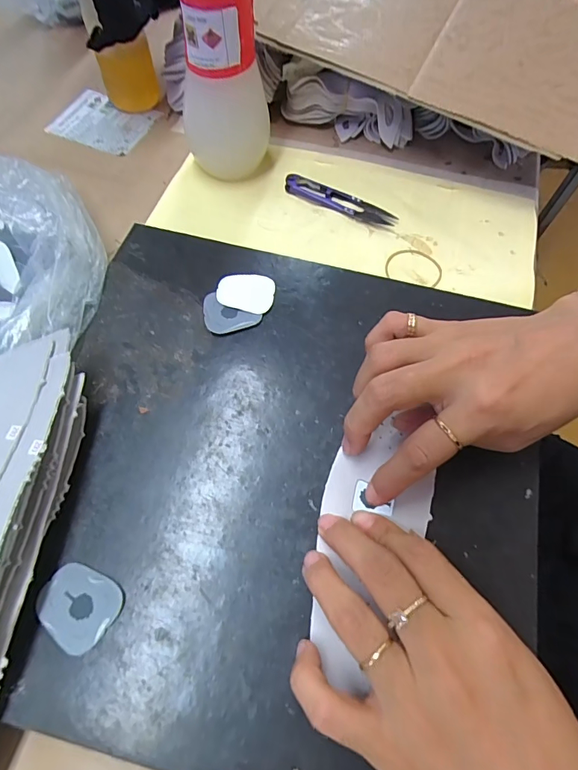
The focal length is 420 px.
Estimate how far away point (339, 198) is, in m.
0.363
